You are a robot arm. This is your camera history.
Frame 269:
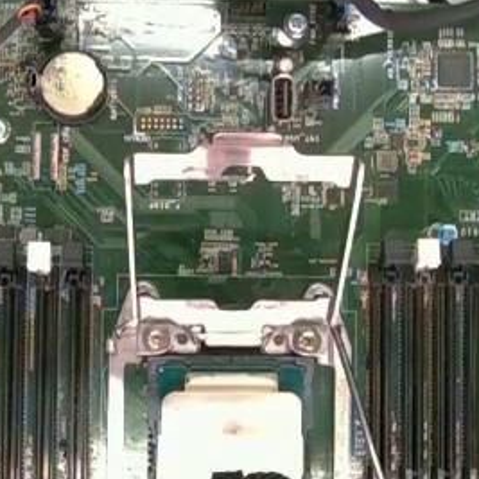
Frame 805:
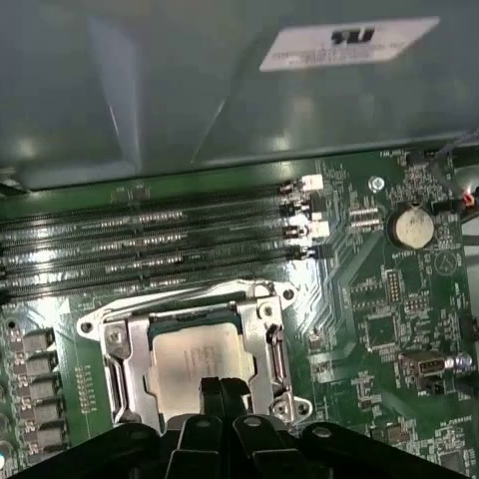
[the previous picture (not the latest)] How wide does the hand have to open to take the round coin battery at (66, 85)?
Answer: 23 millimeters
